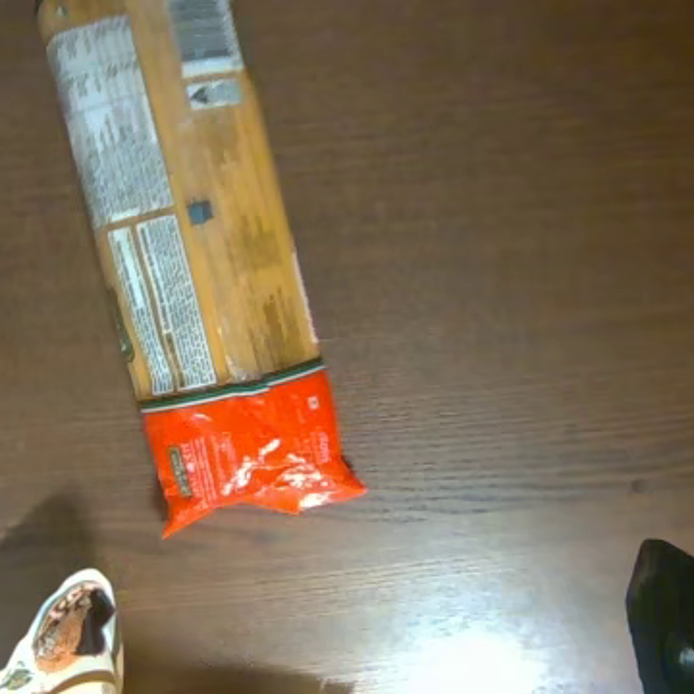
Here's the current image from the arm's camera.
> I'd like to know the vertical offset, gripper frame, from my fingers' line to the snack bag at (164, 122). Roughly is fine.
The up/down move of the end effector in its own frame that lines it up with the snack bag at (164, 122) is 47 mm up.
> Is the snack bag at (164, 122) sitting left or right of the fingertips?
To reach the snack bag at (164, 122), the hand has to go left.
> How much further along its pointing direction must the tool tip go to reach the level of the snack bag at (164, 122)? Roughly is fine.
Moving straight along its axis, the tool tip reaches the level of the snack bag at (164, 122) after 207 mm.
